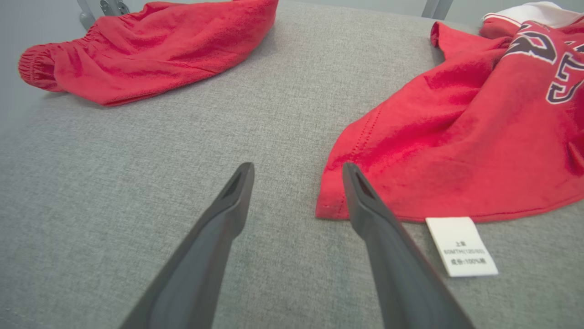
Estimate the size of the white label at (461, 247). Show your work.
Physical span ~ 3.2 cm
Edge pixels: (449, 217), (474, 276)
Span in pixels = sqrt((474 - 449)**2 + (276 - 217)**2) = 64 px
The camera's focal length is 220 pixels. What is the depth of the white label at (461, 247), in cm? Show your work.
Distance from the camera = focal length * physical span / span in pixels = 220 * 3.2 / 64 = 11.0 cm
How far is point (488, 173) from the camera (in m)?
0.142
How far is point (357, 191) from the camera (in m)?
0.084
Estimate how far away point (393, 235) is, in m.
0.067
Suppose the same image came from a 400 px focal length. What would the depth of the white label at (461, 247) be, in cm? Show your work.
Distance from the camera = focal length * physical span / span in pixels = 400 * 3.2 / 64 = 20.0 cm
